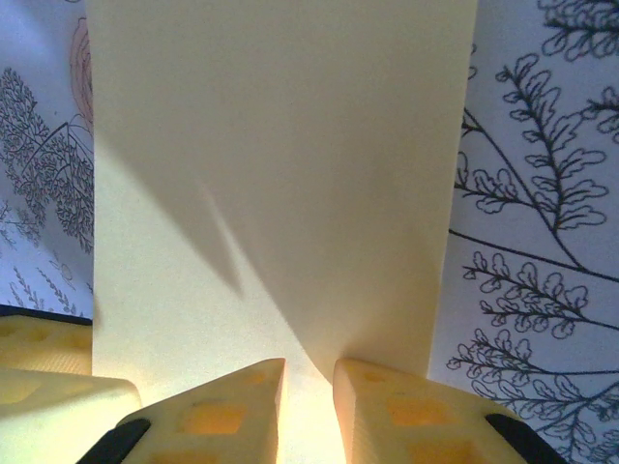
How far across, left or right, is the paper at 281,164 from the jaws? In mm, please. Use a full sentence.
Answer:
Measured left/right from the fingertips, the paper at 281,164 sits 8 mm to the left.
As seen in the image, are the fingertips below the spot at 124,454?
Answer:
No.
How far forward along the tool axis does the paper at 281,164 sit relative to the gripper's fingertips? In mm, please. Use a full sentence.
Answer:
Along the tool axis, the paper at 281,164 sits beyond the tool tip by 9 mm.
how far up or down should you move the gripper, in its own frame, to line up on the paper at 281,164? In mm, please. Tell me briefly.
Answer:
Move 51 mm up.
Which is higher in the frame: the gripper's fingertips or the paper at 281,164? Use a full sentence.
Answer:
In the frame, the paper at 281,164 appears higher than the gripper's fingertips.
